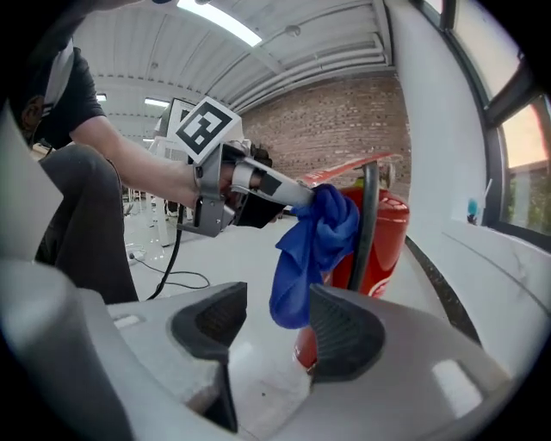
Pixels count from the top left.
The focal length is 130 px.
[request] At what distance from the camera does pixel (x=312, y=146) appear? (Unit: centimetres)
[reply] Somewhere near 193.8cm.
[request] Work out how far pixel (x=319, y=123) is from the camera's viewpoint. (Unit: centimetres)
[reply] The depth is 177.4cm.
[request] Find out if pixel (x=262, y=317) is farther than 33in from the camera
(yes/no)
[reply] No
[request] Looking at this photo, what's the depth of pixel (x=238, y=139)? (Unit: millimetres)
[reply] 152mm.
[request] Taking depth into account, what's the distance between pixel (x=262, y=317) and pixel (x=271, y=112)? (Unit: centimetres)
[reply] They're about 325.6cm apart.
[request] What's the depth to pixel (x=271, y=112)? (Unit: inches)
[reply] 90.3in from the camera.
